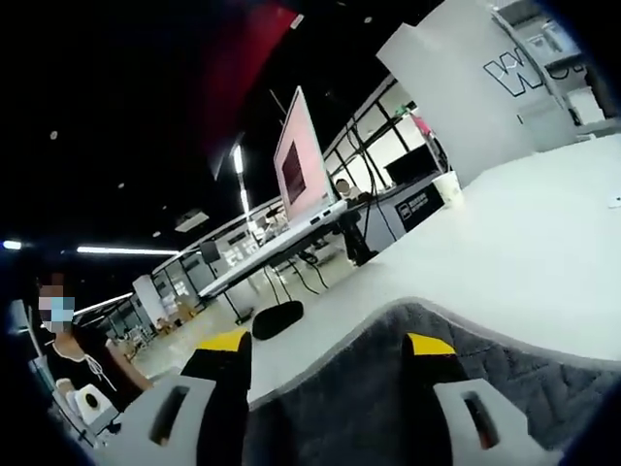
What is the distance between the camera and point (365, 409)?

10.0 cm

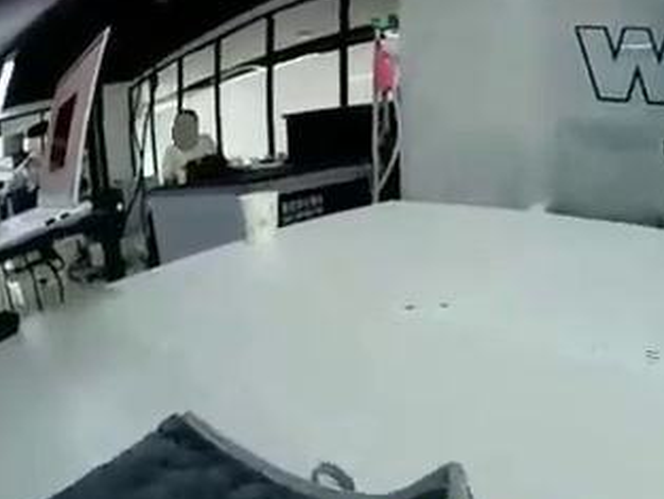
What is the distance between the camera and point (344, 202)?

273.2 cm

